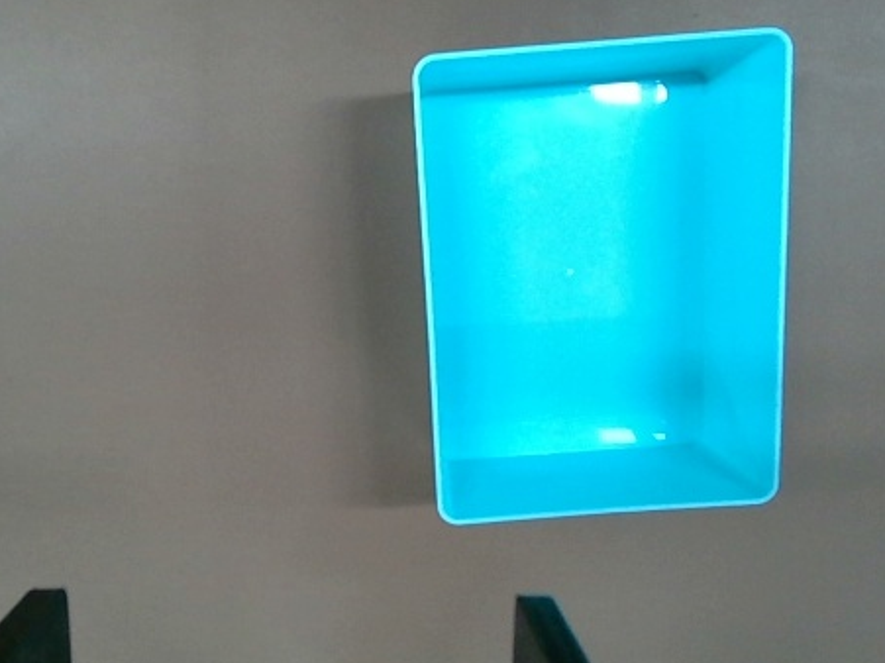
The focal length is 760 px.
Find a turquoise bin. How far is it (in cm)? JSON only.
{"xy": [603, 179], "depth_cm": 58.1}
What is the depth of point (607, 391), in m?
0.610
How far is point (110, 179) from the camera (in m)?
0.596
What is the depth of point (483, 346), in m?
0.607
